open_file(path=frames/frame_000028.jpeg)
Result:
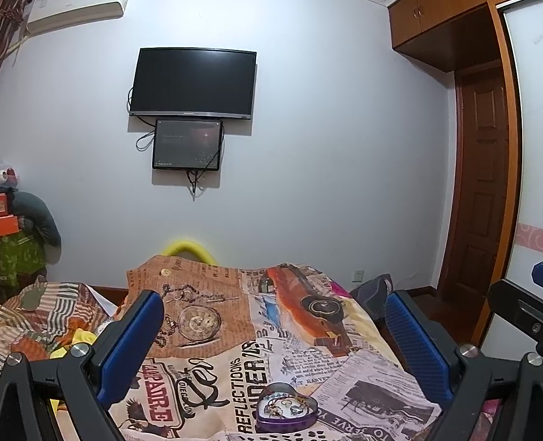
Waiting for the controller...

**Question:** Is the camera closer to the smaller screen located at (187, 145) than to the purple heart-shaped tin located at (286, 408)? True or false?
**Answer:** false

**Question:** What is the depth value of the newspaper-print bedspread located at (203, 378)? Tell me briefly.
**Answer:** 1.5 ft or so.

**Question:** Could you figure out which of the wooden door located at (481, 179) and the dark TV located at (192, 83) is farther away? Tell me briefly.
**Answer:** It would be the wooden door.

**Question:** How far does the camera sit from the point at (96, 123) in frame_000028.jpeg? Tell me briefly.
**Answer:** The depth is 4.4 ft.

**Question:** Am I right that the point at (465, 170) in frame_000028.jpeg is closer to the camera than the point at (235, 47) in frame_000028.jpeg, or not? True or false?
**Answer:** false

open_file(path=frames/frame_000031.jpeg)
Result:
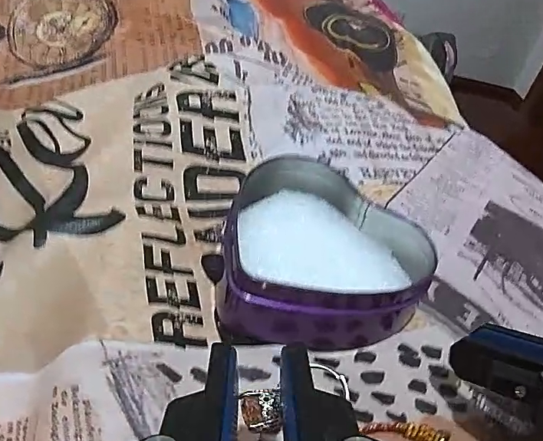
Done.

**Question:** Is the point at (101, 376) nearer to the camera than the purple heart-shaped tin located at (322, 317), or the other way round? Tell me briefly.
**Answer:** The point at (101, 376), I think.

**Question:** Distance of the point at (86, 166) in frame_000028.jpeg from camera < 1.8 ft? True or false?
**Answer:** false

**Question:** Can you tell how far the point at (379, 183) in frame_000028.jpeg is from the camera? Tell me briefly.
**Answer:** Roughly 6.0 ft.

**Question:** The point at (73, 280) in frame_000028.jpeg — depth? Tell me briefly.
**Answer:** 4.8 ft or so.

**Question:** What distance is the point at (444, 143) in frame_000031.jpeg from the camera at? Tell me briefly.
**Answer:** It's about 1.2 ft away.

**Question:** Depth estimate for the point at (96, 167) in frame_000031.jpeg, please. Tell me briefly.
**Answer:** About 0.8 ft from the camera.

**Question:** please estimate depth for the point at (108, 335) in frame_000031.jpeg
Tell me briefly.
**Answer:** It's about 0.5 ft away.

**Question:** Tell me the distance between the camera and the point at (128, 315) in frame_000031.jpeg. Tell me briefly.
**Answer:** Approximately 0.6 ft.

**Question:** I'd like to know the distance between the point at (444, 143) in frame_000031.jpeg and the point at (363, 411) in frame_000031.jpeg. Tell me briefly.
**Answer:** 0.8 ft or so.

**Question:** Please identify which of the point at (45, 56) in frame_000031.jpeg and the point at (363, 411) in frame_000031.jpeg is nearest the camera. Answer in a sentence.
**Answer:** The point at (363, 411) in frame_000031.jpeg is closer to the camera.

